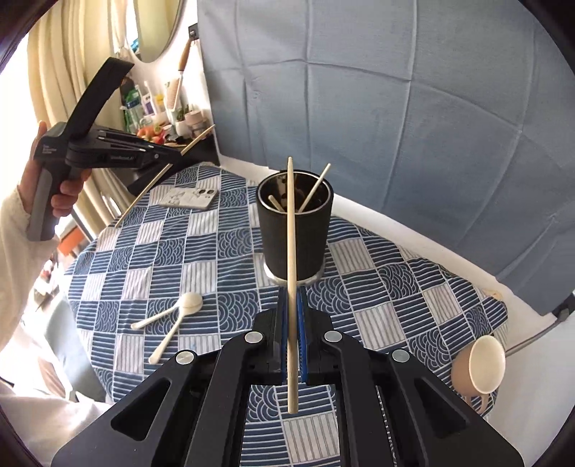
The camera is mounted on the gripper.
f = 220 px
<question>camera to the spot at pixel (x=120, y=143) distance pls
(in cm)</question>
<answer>15.7</answer>
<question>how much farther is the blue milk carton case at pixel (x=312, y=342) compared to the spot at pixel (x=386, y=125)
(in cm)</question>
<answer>No blue milk carton case in view.</answer>
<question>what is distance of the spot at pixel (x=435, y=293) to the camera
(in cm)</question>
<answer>34.3</answer>
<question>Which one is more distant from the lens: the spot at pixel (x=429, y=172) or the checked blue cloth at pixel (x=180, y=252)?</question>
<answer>checked blue cloth at pixel (x=180, y=252)</answer>
